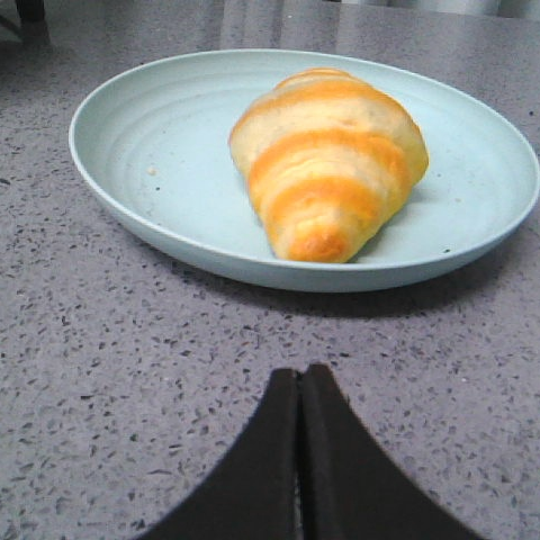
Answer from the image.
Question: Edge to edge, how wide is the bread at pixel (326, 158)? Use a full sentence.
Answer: To grasp the bread at pixel (326, 158), the gripper must open about 0.075 metres.

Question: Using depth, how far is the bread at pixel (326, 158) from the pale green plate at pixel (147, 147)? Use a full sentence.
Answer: The vector from the bread at pixel (326, 158) to the pale green plate at pixel (147, 147) has a length of 0.106 metres.

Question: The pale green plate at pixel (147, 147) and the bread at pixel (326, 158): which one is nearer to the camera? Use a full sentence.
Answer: Of the pale green plate at pixel (147, 147) and the bread at pixel (326, 158), the camera is closer to the bread.

